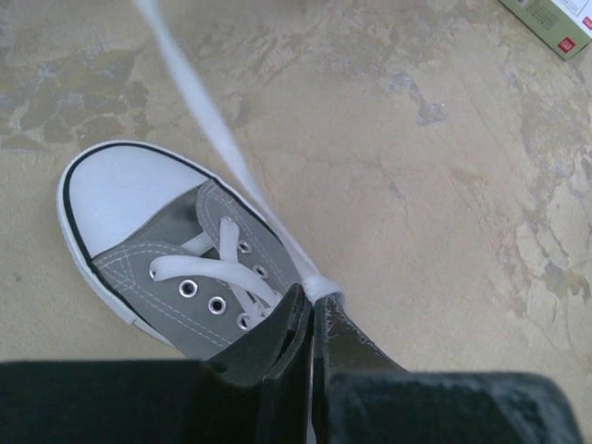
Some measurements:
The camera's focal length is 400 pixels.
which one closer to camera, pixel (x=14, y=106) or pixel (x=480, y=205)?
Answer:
Pixel (x=14, y=106).
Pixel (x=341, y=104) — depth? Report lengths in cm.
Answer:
30.6 cm.
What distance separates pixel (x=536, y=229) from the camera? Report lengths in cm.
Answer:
31.0 cm.
